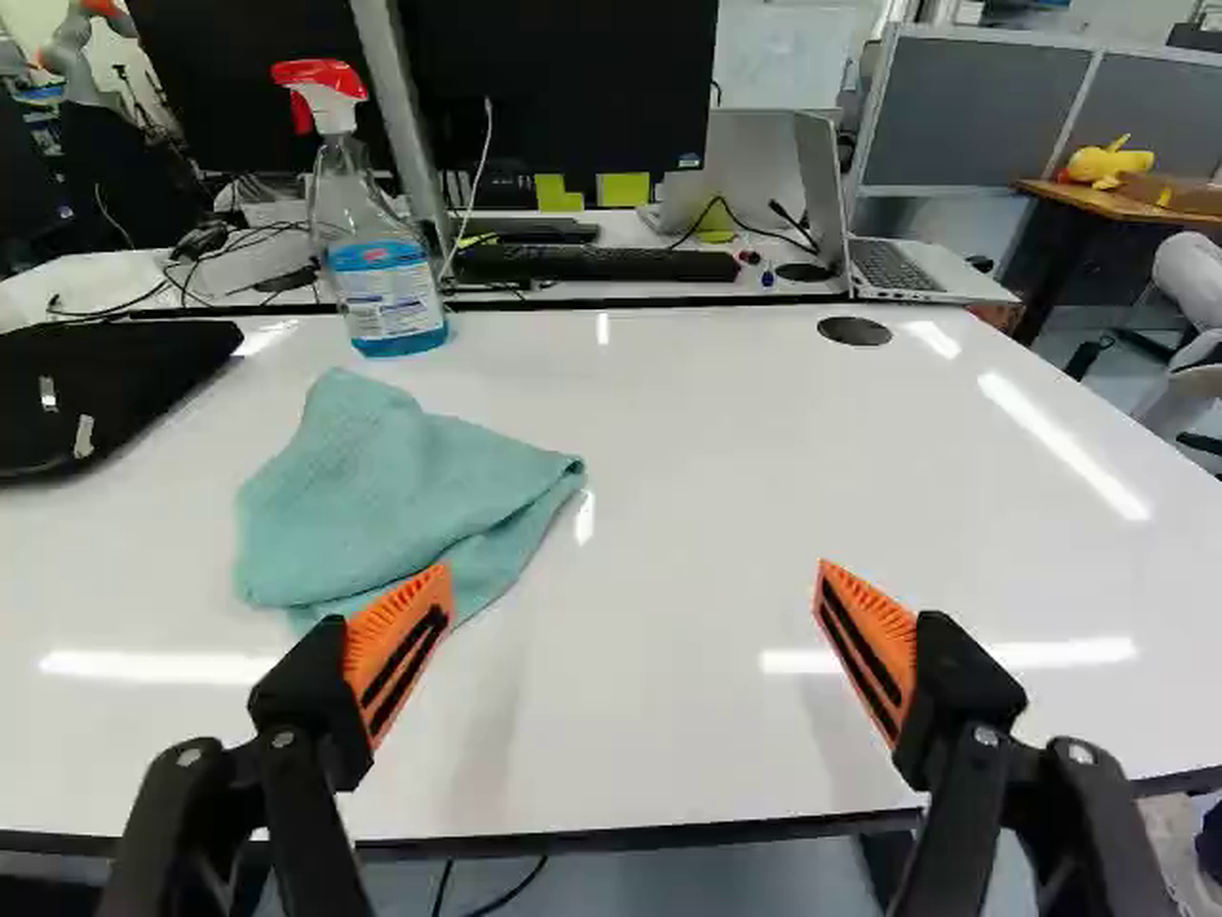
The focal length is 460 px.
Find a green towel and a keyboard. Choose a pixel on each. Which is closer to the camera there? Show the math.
Green towel: pixel (392, 497), depth ≈ 30.0 cm
Keyboard: pixel (592, 264), depth ≈ 69.8 cm
Depths: 30.0 < 69.8
Closer: green towel
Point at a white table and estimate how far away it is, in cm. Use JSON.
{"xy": [802, 459], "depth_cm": 37.3}
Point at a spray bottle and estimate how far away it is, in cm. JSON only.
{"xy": [377, 237], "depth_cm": 44.5}
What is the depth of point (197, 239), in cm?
65.8
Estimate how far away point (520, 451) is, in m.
0.348
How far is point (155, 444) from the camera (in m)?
0.367
